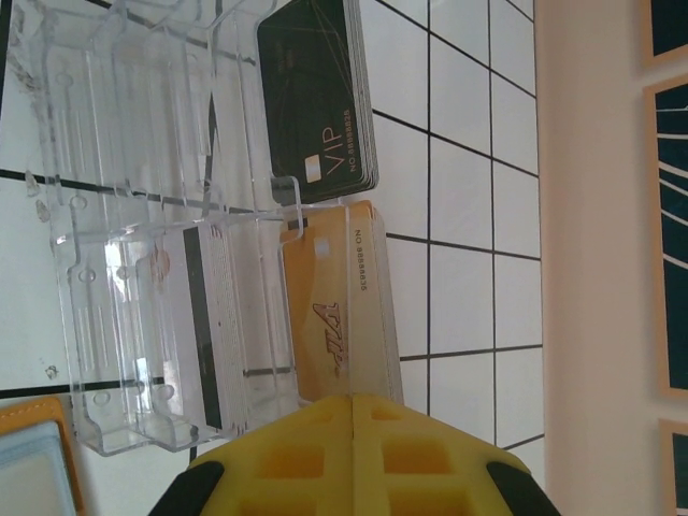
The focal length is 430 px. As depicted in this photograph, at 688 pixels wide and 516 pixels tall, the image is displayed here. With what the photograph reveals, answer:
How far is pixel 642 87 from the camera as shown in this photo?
0.455 metres

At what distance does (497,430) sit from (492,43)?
0.409 metres

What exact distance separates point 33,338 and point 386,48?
323 mm

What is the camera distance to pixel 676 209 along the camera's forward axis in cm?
42.4

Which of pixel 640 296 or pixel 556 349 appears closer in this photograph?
pixel 640 296

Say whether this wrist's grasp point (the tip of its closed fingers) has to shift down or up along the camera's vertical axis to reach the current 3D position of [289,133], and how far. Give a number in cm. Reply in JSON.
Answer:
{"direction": "up", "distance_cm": 9.2}

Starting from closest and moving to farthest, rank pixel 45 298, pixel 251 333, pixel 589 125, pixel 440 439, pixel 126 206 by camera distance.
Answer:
pixel 440 439 → pixel 45 298 → pixel 126 206 → pixel 251 333 → pixel 589 125

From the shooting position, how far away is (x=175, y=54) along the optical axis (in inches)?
9.64

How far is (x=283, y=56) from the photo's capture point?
0.187m

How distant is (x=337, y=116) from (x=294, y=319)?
0.090 m

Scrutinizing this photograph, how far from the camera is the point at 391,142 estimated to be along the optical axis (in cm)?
35.2

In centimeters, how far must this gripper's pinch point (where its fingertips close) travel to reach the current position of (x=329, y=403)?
1.1

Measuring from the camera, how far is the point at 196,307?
180mm

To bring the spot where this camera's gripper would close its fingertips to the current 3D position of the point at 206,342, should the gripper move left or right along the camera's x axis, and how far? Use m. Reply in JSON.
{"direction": "left", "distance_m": 0.059}

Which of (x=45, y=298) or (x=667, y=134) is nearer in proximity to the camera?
(x=45, y=298)

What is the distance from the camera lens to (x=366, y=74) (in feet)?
0.567

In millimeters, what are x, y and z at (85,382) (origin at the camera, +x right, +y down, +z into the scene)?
(-126, 59, 206)

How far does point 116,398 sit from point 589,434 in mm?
473

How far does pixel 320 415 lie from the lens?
0.080 meters

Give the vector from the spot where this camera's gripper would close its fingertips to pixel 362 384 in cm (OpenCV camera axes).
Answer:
(0.6, 1.5, 8.0)

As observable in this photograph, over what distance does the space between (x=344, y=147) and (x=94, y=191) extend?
134 mm

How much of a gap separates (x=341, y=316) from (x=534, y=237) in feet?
1.268

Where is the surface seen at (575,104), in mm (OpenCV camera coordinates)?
(278, -189, 504)

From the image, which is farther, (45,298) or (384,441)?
(45,298)

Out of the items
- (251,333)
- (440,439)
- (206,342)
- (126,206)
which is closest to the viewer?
(440,439)

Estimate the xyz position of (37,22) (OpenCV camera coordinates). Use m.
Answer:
(-0.148, -0.116, 0.204)

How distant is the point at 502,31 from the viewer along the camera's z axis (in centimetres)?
47.7
